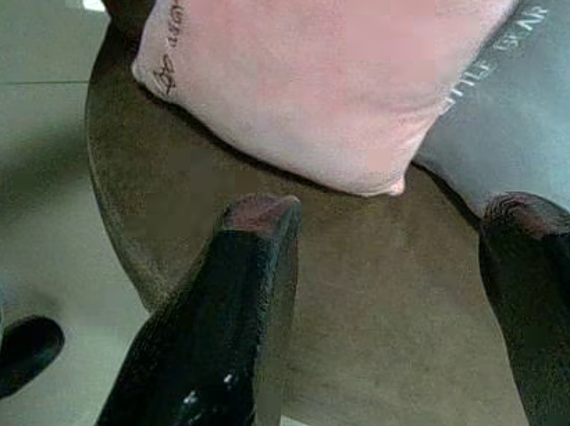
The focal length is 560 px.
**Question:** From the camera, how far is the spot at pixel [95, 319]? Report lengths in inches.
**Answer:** 33.0 in

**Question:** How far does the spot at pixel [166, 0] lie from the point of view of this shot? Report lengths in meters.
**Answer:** 0.436 m

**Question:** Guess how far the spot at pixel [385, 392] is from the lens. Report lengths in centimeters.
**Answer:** 48.7 cm

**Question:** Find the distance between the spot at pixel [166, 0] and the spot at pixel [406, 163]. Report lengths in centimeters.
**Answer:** 23.7 cm

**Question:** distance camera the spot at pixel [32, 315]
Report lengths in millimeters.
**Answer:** 829 mm

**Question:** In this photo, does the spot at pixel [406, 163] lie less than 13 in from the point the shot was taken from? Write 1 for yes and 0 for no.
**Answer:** 0

